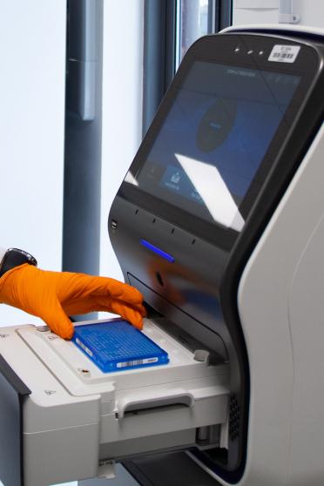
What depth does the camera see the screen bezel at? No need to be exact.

1.6 m.

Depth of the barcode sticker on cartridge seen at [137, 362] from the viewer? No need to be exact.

1.7 m.

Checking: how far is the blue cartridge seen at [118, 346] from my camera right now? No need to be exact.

1.7 m.

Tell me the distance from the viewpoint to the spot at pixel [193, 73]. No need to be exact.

1.8 m.

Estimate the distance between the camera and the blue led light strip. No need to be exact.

1.8 m.

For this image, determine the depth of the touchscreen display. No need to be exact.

1.7 m.

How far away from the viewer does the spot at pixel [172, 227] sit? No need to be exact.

1.7 m.

